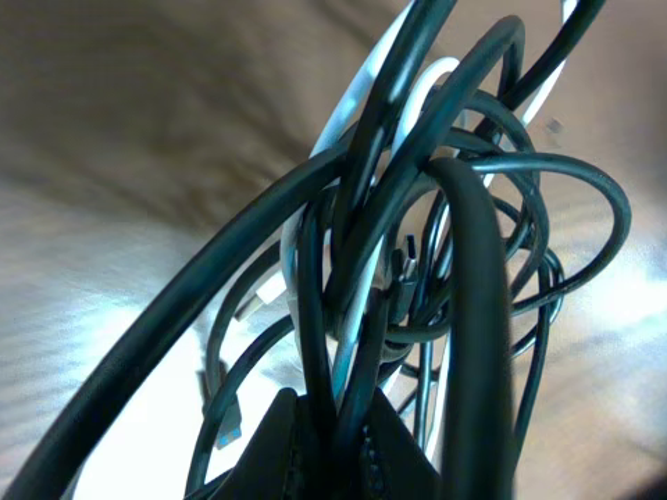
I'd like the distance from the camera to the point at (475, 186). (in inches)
About 3 in from the camera.
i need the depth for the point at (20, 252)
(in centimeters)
Close to 16 cm.
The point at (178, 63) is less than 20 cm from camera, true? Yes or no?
Yes
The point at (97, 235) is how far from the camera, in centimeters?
I'd estimate 16 cm.
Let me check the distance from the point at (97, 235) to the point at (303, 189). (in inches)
Around 5 in.
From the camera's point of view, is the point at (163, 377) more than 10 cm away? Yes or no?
Yes
